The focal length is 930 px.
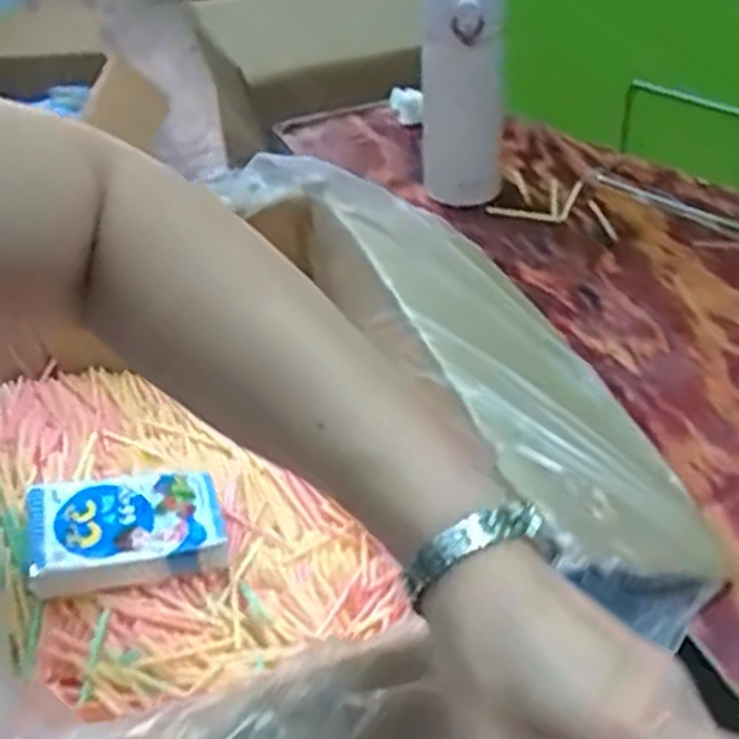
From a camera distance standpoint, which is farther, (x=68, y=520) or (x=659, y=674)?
(x=68, y=520)

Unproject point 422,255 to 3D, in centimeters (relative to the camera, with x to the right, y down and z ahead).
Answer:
(3.7, -7.9, 64.1)

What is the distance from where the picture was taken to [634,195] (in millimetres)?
817

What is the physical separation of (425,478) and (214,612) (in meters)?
0.25

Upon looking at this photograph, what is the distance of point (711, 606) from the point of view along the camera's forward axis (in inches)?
18.46

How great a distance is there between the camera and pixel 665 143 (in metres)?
0.85

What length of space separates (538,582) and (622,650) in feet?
0.11

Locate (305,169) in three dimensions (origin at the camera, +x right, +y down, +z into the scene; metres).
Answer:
(-0.047, -0.148, 0.685)

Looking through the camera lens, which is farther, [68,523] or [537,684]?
[68,523]

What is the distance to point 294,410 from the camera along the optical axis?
13.60 inches

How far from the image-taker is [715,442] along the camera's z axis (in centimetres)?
57.4

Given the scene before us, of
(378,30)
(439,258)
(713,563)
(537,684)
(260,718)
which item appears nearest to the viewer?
(537,684)

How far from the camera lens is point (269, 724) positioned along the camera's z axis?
1.189 ft

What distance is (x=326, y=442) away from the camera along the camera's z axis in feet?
1.12

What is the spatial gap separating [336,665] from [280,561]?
19.8 centimetres

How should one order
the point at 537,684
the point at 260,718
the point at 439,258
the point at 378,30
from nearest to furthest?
the point at 537,684
the point at 260,718
the point at 439,258
the point at 378,30

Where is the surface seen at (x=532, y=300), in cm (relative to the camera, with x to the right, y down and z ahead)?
(11.8, -5.0, 67.1)

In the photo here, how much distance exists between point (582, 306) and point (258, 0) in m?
0.99

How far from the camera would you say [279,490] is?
636 millimetres

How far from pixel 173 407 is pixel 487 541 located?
16.46 inches

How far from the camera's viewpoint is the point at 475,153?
77.2cm

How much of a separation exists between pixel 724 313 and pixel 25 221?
514 millimetres
